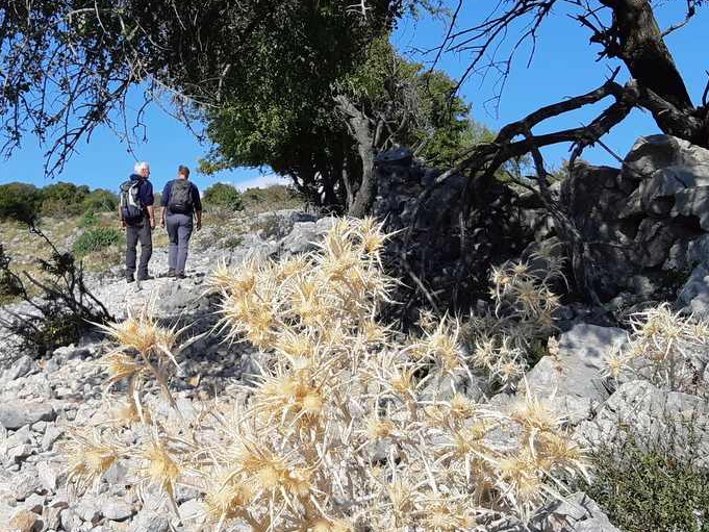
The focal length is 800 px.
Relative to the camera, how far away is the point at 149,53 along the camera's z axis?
802 cm

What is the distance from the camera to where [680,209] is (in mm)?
8477

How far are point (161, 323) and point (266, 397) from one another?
6.51 metres

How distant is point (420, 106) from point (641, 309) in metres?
18.5

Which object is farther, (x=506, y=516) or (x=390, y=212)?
(x=390, y=212)

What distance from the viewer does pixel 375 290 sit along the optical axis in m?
3.03

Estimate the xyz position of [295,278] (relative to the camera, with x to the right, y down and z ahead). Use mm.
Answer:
(-229, 48, 3054)

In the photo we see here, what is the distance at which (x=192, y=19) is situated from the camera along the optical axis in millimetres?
8171

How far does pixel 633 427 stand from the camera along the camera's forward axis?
4688mm

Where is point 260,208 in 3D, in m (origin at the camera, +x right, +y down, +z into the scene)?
(-4.76, -2.90, 40.30)

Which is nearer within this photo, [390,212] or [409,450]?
[409,450]

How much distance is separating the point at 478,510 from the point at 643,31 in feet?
26.7

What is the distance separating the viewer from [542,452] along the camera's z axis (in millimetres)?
3025

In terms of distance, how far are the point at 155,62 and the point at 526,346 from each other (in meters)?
4.59

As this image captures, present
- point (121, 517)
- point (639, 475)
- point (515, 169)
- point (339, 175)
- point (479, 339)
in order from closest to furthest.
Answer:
point (639, 475) < point (121, 517) < point (479, 339) < point (515, 169) < point (339, 175)

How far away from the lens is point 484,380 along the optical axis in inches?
218

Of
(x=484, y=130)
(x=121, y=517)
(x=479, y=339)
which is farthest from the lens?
(x=484, y=130)

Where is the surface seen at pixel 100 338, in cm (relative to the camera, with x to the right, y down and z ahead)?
(-304, 87, 938)

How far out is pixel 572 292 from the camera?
8.64 metres

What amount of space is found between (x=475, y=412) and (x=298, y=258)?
2.99 ft

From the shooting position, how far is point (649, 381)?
5.23 metres

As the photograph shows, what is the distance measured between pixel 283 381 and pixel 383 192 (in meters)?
8.48

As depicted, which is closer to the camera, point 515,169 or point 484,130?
point 515,169
